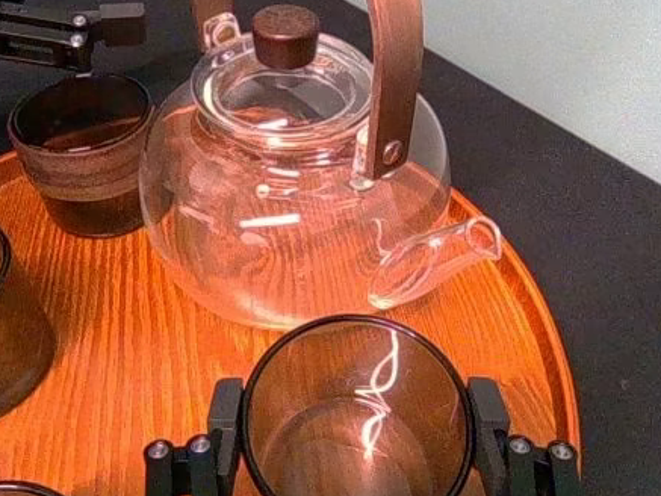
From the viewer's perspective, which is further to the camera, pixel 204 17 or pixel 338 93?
pixel 204 17

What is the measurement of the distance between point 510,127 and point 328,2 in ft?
0.722

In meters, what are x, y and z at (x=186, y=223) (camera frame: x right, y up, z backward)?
(-0.059, 0.010, -0.244)

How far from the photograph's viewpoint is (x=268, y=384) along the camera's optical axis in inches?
7.31

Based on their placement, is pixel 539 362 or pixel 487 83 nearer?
pixel 539 362

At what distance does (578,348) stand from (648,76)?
16.8 centimetres

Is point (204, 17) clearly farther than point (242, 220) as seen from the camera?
Yes

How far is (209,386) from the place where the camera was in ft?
0.834

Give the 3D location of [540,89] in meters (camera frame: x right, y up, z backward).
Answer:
(0.141, 0.106, -0.393)

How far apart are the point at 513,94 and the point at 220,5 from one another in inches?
9.12

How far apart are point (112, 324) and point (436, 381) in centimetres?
15.9

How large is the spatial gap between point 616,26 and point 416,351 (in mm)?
252

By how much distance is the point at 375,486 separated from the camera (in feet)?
0.639

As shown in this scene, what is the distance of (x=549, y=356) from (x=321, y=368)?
111mm

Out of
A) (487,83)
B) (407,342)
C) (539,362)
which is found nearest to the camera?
(407,342)

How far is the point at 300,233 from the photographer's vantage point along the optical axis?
9.02 inches

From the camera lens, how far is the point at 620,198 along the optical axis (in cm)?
33.7

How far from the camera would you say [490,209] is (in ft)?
1.086

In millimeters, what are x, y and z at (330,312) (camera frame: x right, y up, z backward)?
(0, -27, -250)

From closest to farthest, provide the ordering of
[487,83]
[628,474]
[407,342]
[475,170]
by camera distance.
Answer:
[407,342] < [628,474] < [475,170] < [487,83]

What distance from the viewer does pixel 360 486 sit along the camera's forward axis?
7.67 inches

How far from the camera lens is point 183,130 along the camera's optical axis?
24.8 centimetres

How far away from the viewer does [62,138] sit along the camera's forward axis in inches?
12.38
